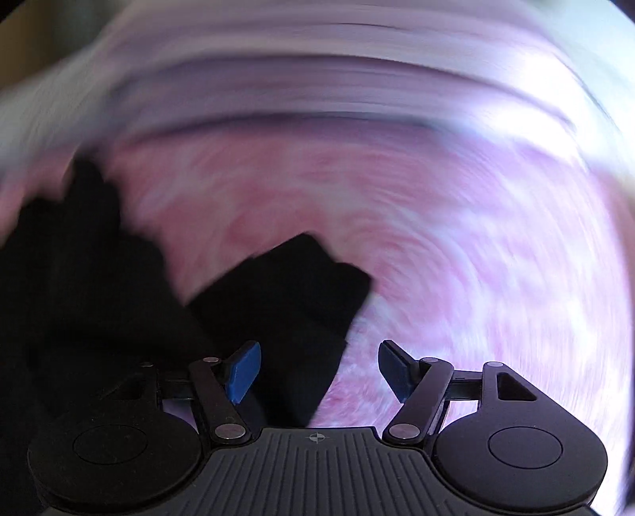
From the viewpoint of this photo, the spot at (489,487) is 39 millimetres away.
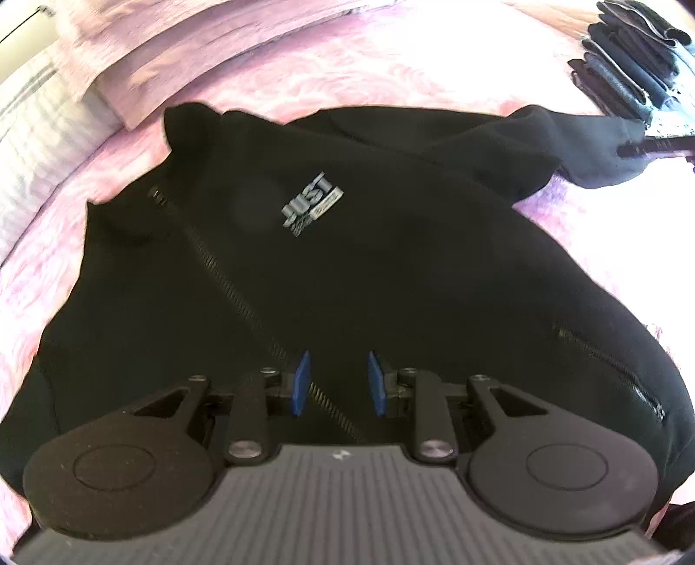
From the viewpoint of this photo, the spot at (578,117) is 333 millimetres away.
